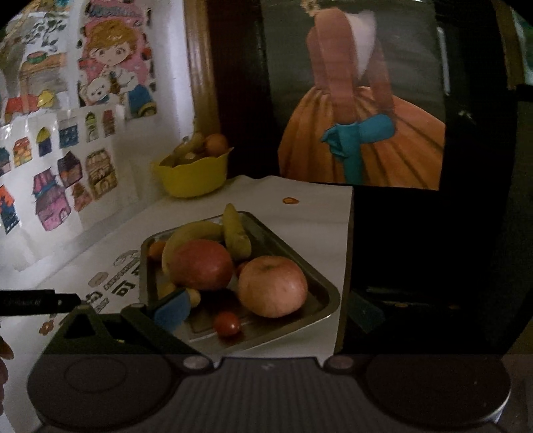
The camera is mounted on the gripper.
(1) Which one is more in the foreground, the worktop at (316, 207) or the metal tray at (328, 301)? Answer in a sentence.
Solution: Of the two, the worktop at (316, 207) and the metal tray at (328, 301), the one nearest the camera is the metal tray.
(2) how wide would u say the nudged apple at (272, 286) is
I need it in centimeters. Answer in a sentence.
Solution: Width-wise, the nudged apple at (272, 286) comes in at 7cm.
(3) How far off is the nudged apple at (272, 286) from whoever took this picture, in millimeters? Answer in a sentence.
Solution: The nudged apple at (272, 286) lies at roughly 219mm from the camera.
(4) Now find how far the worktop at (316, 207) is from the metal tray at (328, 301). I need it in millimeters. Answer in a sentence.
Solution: As the crow flies, the metal tray at (328, 301) to the worktop at (316, 207) is 279mm.
